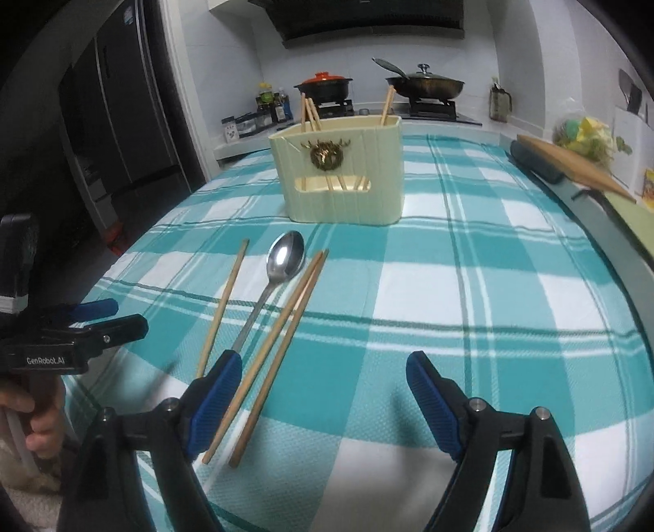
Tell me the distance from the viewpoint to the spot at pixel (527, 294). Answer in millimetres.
Approximately 181 mm.

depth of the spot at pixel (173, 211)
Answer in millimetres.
The depth is 510 mm.

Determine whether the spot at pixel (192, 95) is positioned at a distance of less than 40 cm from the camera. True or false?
false

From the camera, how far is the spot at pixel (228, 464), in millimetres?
125 mm.

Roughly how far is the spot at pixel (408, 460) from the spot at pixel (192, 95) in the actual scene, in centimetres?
Estimated: 108.6 cm.

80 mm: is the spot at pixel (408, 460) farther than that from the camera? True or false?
true

